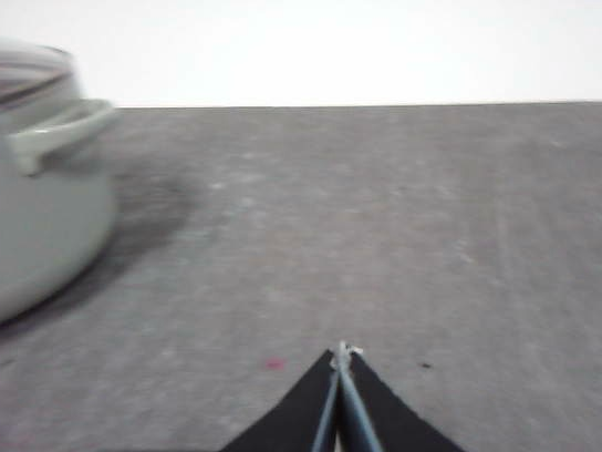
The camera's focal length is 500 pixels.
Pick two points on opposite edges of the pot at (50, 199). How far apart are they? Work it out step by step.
Physical span ~ 17.6 cm
Edges: (49, 48), (49, 295)
Span in pixels = 295 - 48 = 247 px
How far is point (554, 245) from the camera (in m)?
0.402
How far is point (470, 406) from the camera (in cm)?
27.0
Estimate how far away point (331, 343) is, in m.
0.313
